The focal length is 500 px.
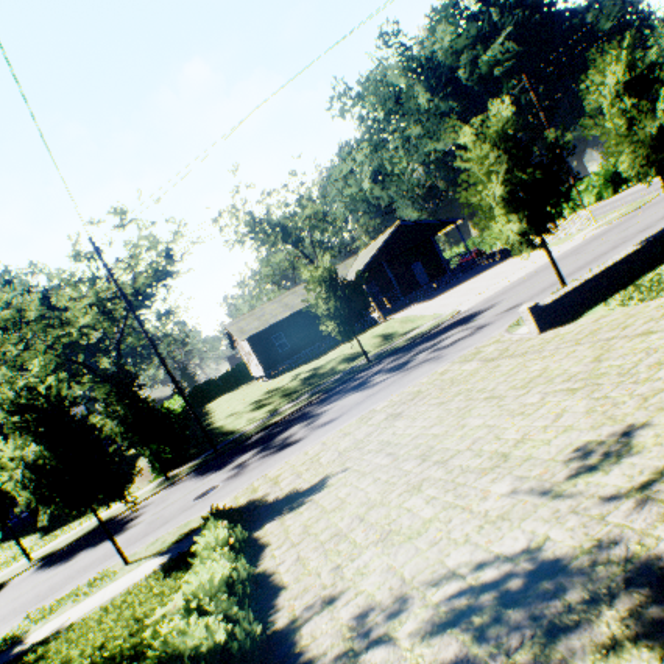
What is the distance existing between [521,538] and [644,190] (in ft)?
147

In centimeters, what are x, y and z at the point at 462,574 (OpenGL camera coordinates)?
(120, -224, -439)

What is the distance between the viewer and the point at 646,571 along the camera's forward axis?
3.28 metres

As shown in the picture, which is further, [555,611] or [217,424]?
[217,424]

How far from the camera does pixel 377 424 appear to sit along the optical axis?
14.4 meters

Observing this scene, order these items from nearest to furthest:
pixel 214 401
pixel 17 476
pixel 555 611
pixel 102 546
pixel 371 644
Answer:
pixel 555 611, pixel 371 644, pixel 17 476, pixel 102 546, pixel 214 401

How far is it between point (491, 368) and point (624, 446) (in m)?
8.66

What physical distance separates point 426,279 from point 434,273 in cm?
101

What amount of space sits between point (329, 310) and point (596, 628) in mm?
23561

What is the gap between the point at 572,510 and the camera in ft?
14.6

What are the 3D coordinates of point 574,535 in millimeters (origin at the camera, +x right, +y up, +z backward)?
(2048, -1727, -4049)

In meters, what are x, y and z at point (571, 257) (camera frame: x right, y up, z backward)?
(12.54, 3.76, -26.57)

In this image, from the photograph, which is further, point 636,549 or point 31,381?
point 31,381

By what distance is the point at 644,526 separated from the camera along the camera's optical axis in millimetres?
3710

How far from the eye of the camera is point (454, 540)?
16.8ft

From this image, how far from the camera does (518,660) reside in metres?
3.09

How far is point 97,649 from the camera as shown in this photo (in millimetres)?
7727

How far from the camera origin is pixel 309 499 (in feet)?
34.5

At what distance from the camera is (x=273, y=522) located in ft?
33.6

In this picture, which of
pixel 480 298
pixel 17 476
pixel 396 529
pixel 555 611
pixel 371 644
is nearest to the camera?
pixel 555 611

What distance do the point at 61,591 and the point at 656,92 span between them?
26.1m

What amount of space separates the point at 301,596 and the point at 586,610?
3.64 metres

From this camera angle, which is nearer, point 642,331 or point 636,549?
point 636,549
